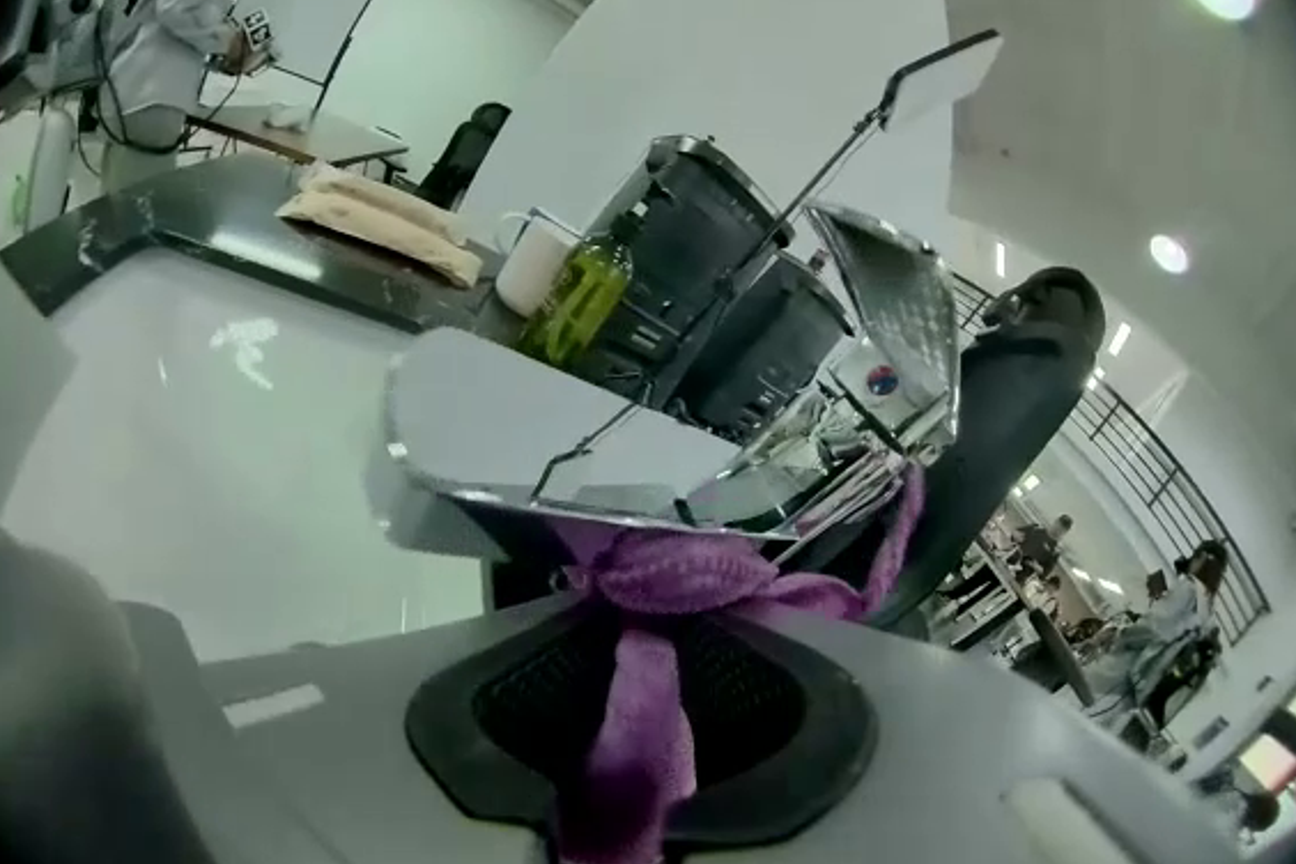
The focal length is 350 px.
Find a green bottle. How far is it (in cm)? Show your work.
Pixel: (591, 281)
Edges: (564, 267), (619, 300)
Size in the image = √((619 - 564)² + (300 - 267)²) = 64 px
Real size ≈ 5.4 cm
Depth = focal length × real size / size in the image = 350 × 5.4 / 64 = 29.5 cm
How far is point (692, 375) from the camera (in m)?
1.763
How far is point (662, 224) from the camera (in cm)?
101.1
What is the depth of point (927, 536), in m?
0.440
